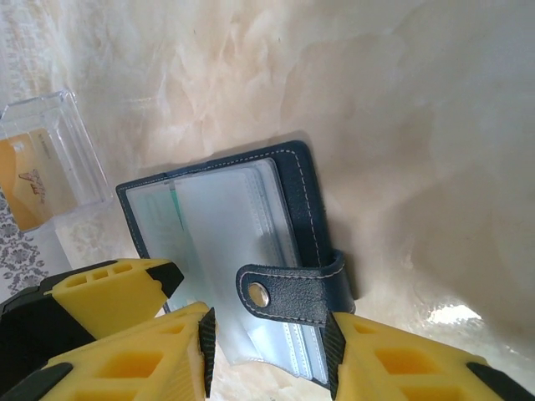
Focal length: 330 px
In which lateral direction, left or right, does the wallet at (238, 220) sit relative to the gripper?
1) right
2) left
2

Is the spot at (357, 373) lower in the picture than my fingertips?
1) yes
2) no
1

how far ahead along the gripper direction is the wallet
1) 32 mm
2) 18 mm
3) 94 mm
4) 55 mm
4

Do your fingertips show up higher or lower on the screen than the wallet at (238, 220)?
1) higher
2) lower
2

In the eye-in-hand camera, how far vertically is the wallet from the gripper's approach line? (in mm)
up 5 mm

